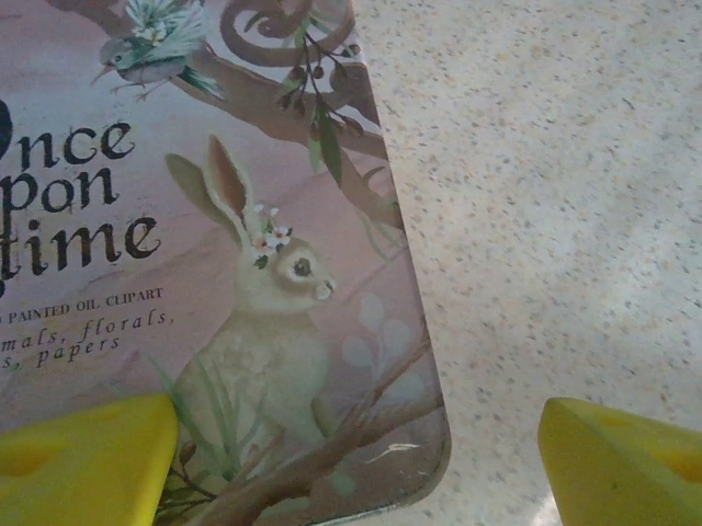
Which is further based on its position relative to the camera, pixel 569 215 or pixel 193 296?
pixel 569 215

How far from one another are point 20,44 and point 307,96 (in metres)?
0.082

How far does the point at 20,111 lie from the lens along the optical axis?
0.368ft

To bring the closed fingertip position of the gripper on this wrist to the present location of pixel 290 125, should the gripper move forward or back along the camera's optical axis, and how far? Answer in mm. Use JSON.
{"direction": "forward", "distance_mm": 21}

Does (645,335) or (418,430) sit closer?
(418,430)

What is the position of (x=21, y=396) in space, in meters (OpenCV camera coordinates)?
(-0.073, 0.030, 0.093)

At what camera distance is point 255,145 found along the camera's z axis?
0.367 ft

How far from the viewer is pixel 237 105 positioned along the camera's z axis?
114 mm

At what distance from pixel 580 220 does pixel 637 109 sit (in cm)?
7.7

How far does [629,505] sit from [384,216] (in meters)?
0.074

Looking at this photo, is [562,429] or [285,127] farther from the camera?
[285,127]

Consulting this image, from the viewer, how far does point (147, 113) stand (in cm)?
11.3

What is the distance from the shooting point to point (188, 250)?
0.104 m

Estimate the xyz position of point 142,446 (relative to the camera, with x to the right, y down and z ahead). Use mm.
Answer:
(-40, 35, 80)

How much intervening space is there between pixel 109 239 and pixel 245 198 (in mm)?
34

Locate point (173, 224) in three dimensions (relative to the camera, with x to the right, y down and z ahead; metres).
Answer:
(-0.044, -0.009, 0.105)

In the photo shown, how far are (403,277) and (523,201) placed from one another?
131 millimetres

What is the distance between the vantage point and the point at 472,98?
222 mm

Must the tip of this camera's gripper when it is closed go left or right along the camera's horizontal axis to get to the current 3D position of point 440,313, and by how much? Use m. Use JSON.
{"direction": "right", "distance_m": 0.039}

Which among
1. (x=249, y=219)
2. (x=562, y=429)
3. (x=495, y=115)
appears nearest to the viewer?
(x=562, y=429)

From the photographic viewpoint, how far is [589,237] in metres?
0.206

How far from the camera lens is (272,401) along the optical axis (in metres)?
0.095

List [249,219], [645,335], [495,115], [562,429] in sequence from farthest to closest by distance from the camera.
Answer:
1. [495,115]
2. [645,335]
3. [249,219]
4. [562,429]

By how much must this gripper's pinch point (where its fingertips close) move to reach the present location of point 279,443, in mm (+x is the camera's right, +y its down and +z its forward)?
(-17, 5, 0)

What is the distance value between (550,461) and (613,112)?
208 millimetres

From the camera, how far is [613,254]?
0.671 feet

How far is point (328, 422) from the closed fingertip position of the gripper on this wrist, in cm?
0.7
